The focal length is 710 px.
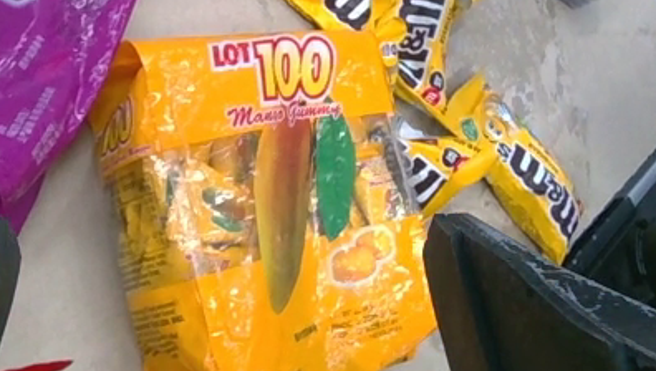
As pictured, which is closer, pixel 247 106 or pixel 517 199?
pixel 247 106

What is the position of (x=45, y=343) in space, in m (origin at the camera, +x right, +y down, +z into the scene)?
(-0.114, 0.064, 0.285)

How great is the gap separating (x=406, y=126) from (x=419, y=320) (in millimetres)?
127

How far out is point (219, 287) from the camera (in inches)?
10.70

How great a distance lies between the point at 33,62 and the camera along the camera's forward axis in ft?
0.837

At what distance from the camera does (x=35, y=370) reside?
0.763 ft

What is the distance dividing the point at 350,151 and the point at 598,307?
23.6cm

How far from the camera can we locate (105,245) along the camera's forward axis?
1.013ft

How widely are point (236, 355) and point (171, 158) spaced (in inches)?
3.07

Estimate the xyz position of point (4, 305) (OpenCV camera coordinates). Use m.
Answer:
(-0.065, 0.024, 0.139)

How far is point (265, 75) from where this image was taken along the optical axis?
0.297 metres

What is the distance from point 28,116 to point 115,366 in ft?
0.381

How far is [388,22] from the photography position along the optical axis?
1.255ft

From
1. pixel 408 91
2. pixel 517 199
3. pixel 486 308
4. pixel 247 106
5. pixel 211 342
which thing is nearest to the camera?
pixel 486 308

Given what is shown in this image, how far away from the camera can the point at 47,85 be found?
25.6cm

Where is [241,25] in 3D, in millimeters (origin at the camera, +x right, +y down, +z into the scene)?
(-48, -88, 383)

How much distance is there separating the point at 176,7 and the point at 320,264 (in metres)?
0.153

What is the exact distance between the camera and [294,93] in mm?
312

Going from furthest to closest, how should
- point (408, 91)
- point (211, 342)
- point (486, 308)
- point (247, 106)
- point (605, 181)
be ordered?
point (605, 181), point (408, 91), point (247, 106), point (211, 342), point (486, 308)

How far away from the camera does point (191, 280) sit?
26.9 centimetres

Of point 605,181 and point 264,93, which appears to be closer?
point 264,93

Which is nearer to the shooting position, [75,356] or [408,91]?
[75,356]

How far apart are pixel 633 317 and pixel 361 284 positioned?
0.231 m
